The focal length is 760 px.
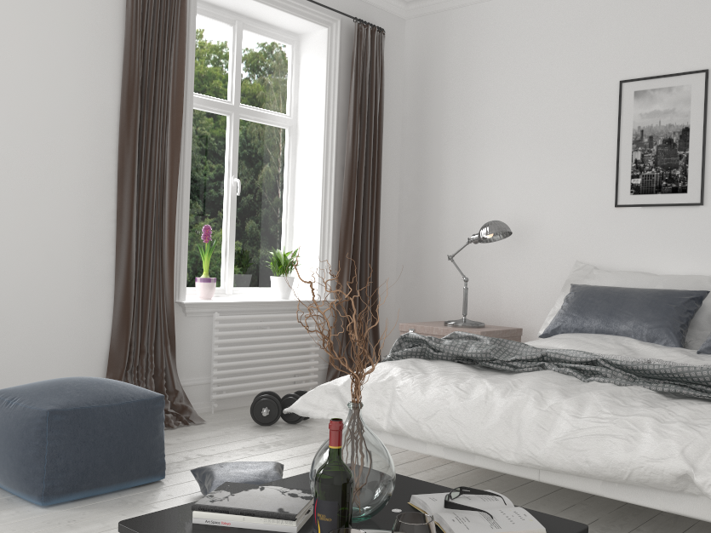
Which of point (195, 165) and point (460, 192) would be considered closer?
point (195, 165)

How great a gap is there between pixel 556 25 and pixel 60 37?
3140 millimetres

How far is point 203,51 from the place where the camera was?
5011 millimetres

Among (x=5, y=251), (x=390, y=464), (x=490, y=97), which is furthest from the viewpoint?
(x=490, y=97)

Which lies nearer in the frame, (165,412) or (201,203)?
(165,412)

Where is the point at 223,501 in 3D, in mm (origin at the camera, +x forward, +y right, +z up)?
(1840, -318, -569)

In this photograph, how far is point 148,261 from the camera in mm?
4269

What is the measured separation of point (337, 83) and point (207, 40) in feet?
3.13

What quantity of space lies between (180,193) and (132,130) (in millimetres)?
483

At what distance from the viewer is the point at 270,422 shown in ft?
14.2

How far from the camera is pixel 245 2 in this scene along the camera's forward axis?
4.93 metres

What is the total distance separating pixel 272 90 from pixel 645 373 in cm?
356

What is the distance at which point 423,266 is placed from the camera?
5.81 meters

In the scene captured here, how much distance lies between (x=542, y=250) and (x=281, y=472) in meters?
2.75

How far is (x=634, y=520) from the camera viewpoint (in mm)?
2846

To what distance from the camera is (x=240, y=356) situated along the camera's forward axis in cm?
472

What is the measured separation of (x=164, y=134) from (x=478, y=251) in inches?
93.6

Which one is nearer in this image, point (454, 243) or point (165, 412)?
point (165, 412)

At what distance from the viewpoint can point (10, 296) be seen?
12.4 feet

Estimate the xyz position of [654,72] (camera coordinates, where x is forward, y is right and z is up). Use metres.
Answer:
(4.63, 1.86, 1.21)

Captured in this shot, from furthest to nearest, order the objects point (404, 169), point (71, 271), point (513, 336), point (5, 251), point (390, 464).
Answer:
1. point (404, 169)
2. point (513, 336)
3. point (71, 271)
4. point (5, 251)
5. point (390, 464)

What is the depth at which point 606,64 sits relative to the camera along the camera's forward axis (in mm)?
4843

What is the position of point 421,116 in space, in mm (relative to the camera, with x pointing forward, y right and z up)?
(5859, 511, 1169)
